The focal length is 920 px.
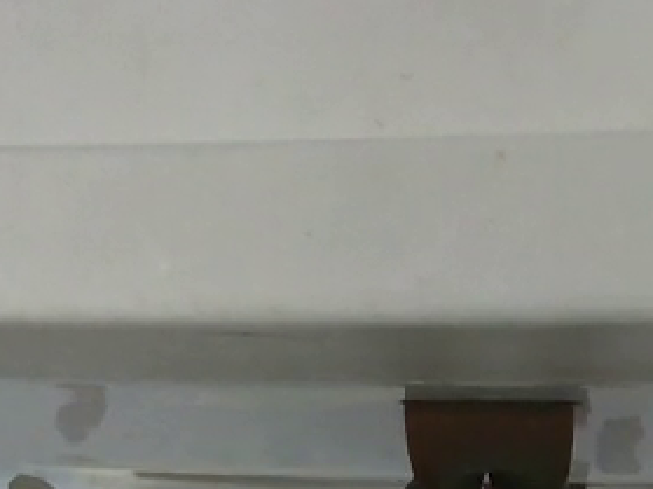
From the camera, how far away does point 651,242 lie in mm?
70

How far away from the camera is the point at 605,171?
0.073 meters

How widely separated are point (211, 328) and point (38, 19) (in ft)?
0.139

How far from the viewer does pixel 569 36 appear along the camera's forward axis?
0.286ft

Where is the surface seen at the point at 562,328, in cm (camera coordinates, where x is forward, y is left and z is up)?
(7.2, -1.9, -0.7)

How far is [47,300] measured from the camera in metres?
0.082

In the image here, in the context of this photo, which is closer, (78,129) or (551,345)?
(551,345)

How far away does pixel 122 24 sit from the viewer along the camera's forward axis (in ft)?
0.331

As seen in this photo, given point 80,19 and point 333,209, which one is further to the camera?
point 80,19

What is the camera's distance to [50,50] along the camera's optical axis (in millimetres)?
102

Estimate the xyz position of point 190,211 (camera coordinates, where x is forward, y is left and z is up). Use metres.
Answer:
(0.081, 0.011, 0.002)

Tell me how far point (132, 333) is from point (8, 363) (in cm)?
1.9

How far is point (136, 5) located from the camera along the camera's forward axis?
10.2 cm

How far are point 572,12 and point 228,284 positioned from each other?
4.1cm

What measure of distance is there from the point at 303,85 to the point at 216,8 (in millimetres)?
13

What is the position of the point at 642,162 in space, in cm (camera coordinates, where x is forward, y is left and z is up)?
(7.2, -2.5, 0.7)

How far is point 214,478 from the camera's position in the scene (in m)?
0.250

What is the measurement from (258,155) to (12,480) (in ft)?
1.020

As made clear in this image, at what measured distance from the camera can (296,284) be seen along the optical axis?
0.077m
